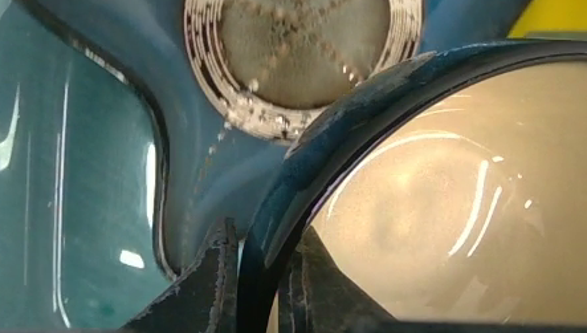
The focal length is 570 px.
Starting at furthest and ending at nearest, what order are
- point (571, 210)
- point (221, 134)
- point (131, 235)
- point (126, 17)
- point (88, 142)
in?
point (131, 235) > point (88, 142) > point (221, 134) > point (126, 17) > point (571, 210)

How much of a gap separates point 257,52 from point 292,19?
0.066 ft

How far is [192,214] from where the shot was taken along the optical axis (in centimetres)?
23.0

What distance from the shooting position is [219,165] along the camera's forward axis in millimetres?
240

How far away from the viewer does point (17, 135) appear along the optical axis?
26.7cm

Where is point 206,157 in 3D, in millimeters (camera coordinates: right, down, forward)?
(-36, -4, 235)

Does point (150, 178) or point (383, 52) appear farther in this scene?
point (150, 178)

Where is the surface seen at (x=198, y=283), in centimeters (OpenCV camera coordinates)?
(-1.6, 2.0, 9.7)

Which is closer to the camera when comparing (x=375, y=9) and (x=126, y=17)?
(x=126, y=17)

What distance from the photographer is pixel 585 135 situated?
145mm

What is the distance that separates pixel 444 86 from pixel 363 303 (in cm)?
4.7

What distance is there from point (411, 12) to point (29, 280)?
23.2 centimetres

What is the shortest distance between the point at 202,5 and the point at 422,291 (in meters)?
0.136

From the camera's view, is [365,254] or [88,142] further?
[88,142]

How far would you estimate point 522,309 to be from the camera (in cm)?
17.2

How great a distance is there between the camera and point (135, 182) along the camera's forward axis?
28.9 centimetres

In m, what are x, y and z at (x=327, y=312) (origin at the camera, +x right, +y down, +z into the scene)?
(0.005, 0.022, 0.085)

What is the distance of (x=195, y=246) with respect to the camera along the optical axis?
0.232 meters

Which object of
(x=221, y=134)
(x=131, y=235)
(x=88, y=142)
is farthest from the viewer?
(x=131, y=235)

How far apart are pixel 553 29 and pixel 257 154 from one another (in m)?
0.168

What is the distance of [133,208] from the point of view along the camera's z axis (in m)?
0.293

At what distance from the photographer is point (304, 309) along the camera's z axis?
0.283ft

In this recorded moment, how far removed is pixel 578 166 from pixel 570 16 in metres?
0.173
